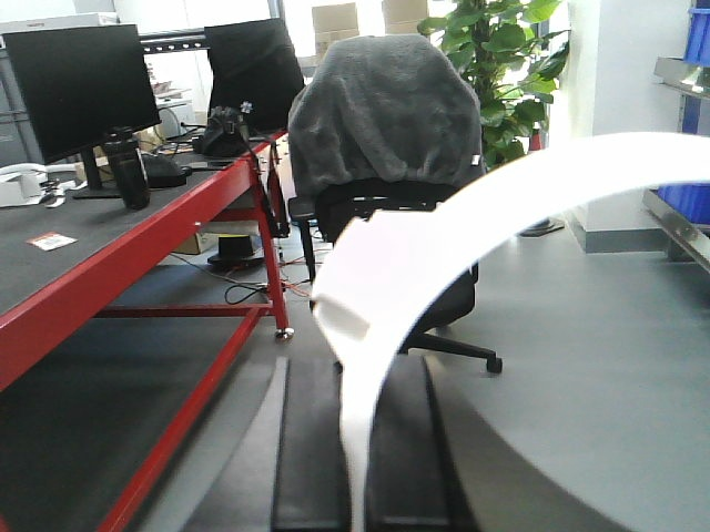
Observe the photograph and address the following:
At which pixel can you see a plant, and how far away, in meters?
[506, 65], 2.591 meters

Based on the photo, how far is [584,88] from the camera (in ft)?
7.787

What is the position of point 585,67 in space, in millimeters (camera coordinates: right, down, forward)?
(965, -767, 2355)

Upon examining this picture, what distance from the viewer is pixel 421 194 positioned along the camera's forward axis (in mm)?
1823

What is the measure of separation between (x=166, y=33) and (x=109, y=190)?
0.783 m

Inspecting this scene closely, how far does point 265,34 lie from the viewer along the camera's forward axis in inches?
79.86

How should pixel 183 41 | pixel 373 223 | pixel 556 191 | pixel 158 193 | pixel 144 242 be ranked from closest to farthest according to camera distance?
pixel 556 191, pixel 373 223, pixel 144 242, pixel 158 193, pixel 183 41

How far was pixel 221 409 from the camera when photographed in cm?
181.6

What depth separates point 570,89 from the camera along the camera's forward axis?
2.623m

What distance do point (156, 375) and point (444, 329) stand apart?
1.089 m

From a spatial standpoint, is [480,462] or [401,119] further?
[401,119]

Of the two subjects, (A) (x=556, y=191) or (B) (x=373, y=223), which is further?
(B) (x=373, y=223)

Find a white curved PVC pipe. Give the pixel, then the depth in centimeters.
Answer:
(577, 177), 8.9 centimeters

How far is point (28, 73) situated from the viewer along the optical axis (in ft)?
4.284

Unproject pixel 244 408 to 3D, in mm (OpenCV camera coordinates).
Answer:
(-365, 525, 1804)

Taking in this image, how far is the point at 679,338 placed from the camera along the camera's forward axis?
1.869 m

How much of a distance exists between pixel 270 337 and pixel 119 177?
0.999m

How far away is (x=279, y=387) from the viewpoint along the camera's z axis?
3.69 inches

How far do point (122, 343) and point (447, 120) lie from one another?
1599 millimetres
